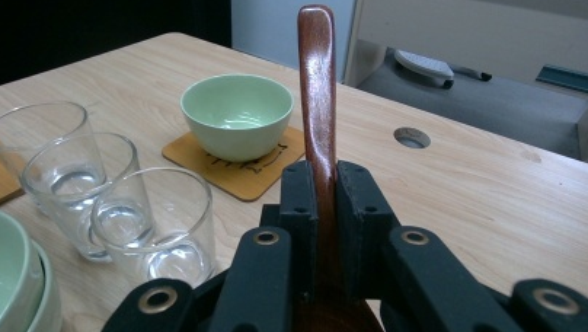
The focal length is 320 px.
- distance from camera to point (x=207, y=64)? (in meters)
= 0.566
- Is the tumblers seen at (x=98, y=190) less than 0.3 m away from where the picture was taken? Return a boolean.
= true
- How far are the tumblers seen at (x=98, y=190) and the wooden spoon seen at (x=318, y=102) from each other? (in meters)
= 0.178
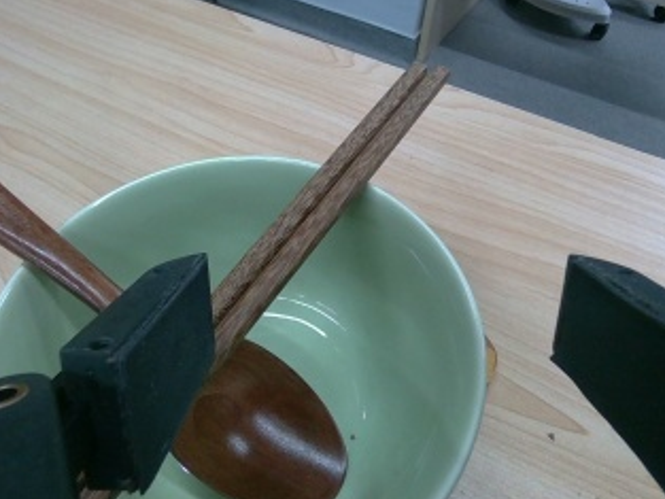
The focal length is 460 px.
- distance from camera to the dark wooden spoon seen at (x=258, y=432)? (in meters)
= 0.133
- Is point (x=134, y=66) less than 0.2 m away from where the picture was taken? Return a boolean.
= false
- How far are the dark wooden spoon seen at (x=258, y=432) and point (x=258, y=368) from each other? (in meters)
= 0.019
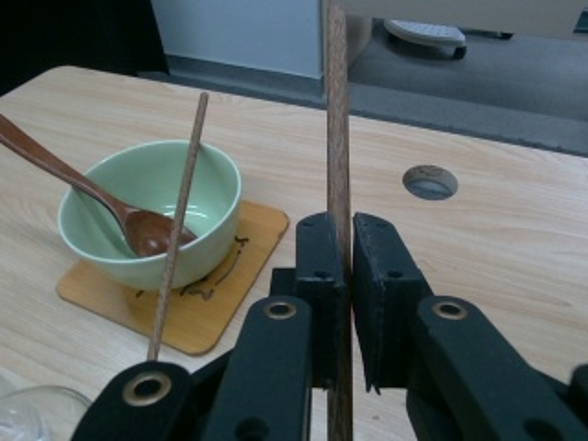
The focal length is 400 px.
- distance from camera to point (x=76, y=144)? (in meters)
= 0.443
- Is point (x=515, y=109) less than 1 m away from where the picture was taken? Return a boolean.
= false
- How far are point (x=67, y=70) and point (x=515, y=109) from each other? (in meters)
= 1.486
